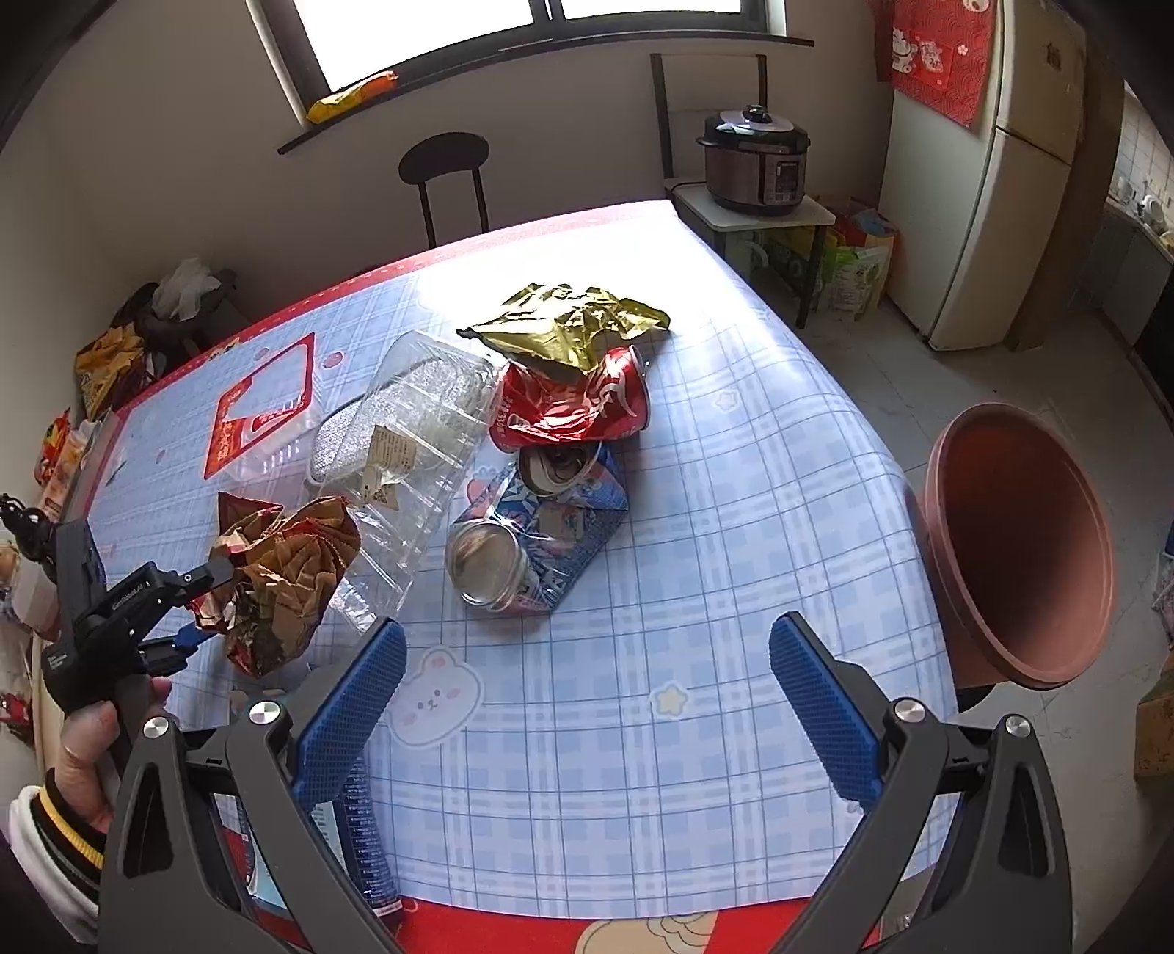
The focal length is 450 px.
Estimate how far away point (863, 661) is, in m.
0.178
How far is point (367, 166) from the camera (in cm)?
91.7
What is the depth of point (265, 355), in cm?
48.1
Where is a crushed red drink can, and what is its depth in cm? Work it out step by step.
Position in the image: (540, 409)
Opposite edges: (497, 408), (647, 390)
Size in the image = √((647 − 497)² + (408 − 390)²) = 151 px
Real size ≈ 8.8 cm
Depth = focal length × real size ÷ size in the image = 450 × 8.8 ÷ 151 = 26.2 cm
